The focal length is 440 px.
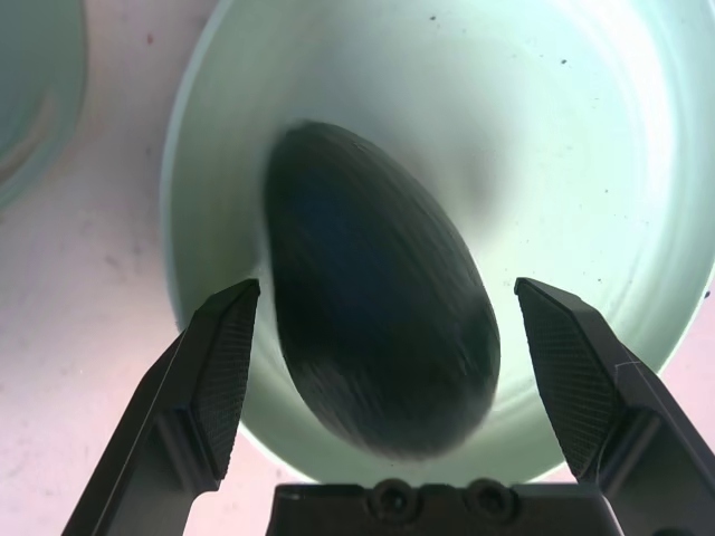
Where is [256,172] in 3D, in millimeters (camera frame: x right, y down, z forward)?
(-26, -26, 121)

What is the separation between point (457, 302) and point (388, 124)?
5.9 centimetres

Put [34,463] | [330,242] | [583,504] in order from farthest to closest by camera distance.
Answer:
[34,463] > [330,242] > [583,504]

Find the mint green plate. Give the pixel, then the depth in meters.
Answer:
(626, 134), 0.146 meters

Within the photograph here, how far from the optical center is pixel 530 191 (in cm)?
14.3

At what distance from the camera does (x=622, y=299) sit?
0.162m

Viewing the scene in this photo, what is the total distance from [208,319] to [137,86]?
6.4 centimetres

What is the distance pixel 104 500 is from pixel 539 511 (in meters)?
0.061

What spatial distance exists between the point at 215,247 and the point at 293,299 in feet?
0.103

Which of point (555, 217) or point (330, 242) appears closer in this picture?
point (330, 242)

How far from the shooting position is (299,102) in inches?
4.72

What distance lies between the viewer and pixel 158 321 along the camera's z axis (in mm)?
127

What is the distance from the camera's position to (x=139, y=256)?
12.1 cm

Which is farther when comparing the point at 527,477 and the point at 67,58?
the point at 527,477

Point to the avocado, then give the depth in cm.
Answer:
(381, 323), 9.1 cm

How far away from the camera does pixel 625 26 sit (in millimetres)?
133

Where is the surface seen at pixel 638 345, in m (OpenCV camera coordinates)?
(0.106, 0.029, 0.161)

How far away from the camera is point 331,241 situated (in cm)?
9.6

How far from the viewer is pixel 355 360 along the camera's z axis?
92 millimetres
